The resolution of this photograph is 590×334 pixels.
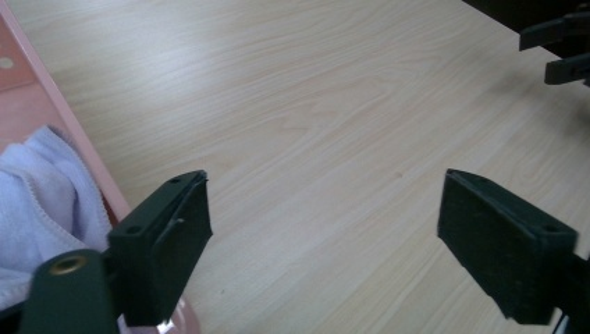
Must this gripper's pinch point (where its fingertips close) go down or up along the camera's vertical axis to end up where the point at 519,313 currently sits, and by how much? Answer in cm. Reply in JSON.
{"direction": "down", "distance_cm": 2.5}

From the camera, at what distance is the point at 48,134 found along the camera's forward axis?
0.614 feet

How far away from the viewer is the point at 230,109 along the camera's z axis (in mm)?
285

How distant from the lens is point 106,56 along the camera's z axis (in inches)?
11.78

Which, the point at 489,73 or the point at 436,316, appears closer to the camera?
the point at 436,316

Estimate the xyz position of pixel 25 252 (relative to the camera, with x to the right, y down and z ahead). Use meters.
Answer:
(-0.131, 0.042, 0.146)

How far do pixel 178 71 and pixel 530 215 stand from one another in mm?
309

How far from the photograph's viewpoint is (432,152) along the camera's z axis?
11.69 inches

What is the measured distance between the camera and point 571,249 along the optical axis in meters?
0.061

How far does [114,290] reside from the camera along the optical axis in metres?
0.065

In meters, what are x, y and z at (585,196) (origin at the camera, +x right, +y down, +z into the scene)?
(0.286, 0.029, 0.296)

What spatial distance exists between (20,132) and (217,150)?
149mm

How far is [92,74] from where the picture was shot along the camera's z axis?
0.283 metres

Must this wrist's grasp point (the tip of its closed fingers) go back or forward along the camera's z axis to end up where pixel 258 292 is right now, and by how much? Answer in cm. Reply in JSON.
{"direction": "forward", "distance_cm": 8.4}

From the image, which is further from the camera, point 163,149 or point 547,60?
point 547,60

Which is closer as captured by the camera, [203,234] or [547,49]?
[203,234]

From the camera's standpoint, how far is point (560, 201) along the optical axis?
0.943 ft

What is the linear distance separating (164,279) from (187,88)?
255mm

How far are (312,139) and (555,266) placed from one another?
226 mm

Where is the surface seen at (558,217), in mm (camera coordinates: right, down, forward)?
(241, 46, 274)

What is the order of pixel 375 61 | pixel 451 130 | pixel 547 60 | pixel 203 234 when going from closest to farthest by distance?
pixel 203 234
pixel 451 130
pixel 375 61
pixel 547 60

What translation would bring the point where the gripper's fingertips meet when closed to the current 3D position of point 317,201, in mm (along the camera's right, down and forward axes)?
(9, 20, 131)

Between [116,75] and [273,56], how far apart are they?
0.528ft

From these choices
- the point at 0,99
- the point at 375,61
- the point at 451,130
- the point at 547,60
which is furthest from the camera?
the point at 547,60

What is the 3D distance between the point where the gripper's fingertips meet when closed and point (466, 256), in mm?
52

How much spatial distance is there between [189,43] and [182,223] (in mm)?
307

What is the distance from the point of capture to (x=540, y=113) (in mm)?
366
